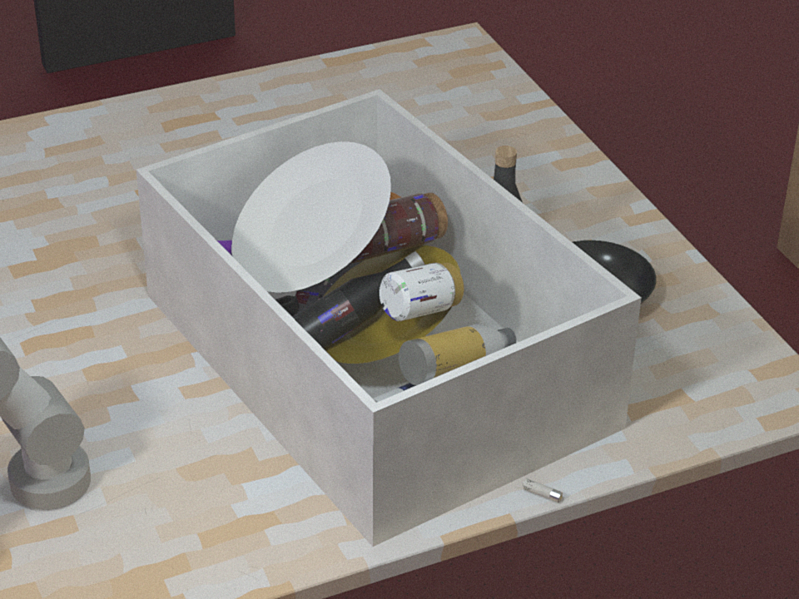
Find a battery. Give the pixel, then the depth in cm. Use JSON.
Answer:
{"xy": [543, 490], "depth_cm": 221.3}

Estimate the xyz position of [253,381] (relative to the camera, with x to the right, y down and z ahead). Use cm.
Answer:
(-19.2, 10.8, 230.0)

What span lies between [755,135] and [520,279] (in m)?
1.851

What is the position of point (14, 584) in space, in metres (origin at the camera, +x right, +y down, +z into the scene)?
(-0.460, 0.341, 2.092)

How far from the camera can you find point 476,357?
7.481 ft

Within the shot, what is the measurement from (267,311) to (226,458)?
0.723 ft

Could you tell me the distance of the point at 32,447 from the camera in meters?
2.121

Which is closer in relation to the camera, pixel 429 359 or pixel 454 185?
pixel 429 359

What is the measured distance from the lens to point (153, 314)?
2507 mm

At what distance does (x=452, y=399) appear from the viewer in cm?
208.4

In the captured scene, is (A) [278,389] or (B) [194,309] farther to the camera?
(B) [194,309]

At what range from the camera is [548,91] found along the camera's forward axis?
166.73 inches

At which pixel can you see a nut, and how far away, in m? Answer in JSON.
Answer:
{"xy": [289, 304], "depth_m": 2.459}

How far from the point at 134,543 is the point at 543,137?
109.4 centimetres

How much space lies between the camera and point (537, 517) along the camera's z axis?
2196 millimetres

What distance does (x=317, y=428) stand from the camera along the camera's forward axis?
2170 millimetres

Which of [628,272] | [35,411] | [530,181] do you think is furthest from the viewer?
[530,181]

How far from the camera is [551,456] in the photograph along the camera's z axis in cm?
226.2

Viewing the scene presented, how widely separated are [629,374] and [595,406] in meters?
0.061
